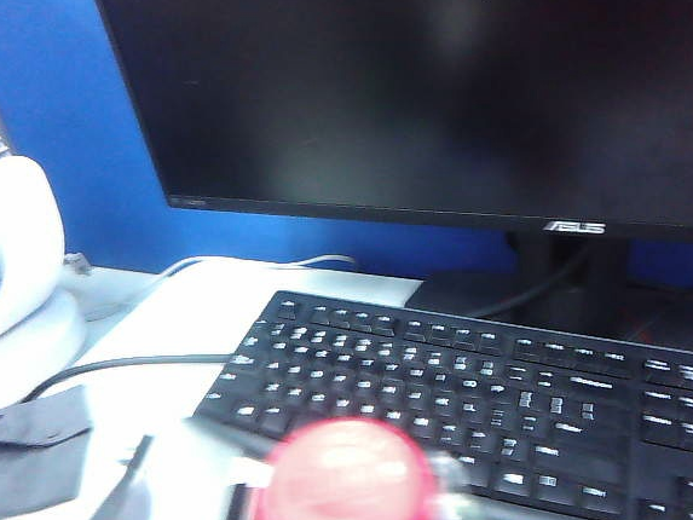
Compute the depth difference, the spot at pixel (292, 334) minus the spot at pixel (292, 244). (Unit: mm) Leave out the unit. -155
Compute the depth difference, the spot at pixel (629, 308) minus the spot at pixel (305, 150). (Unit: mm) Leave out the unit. 79
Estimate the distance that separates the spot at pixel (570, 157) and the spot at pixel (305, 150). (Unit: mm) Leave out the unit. 162
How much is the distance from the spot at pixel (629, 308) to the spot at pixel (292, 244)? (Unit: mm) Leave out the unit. 320
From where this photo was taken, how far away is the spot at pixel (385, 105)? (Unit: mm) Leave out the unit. 327
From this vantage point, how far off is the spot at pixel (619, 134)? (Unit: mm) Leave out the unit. 292
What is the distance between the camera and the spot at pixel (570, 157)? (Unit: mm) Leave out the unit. 308
